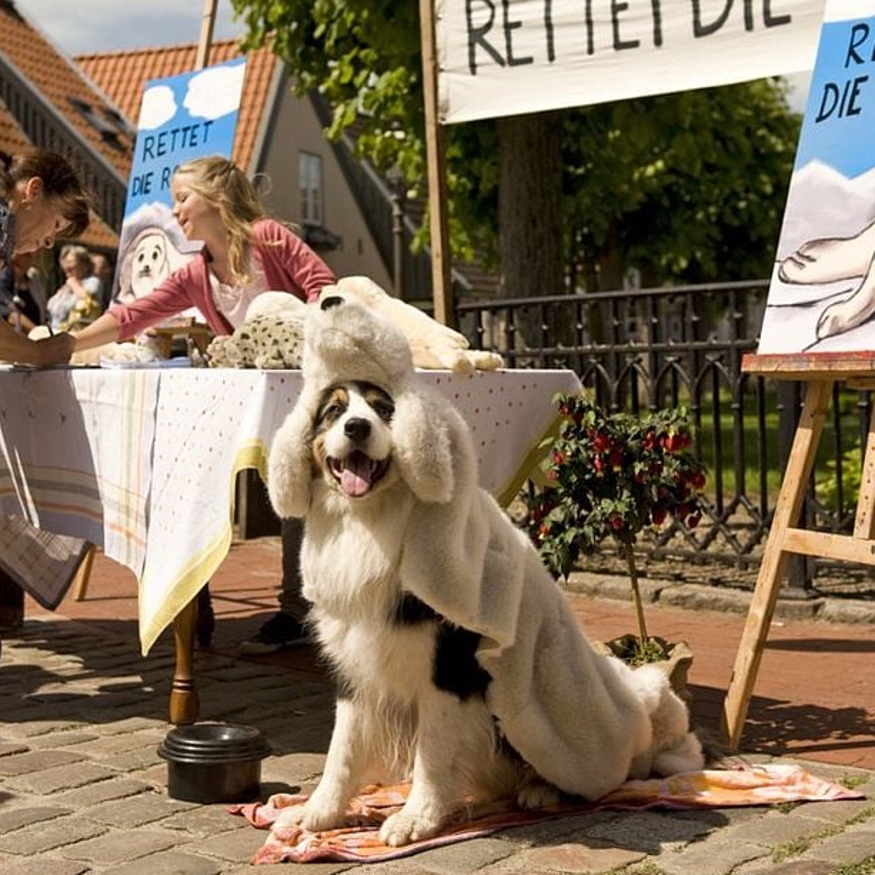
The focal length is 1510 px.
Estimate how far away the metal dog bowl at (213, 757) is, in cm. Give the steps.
Opposite edges: (159, 754), (268, 754)
Real span ~ 29.9 cm
Span in the image = 268 - 159 = 109 px
Depth = focal length * real span / span in the image = 1510 * 29.9 / 109 = 414.2 cm
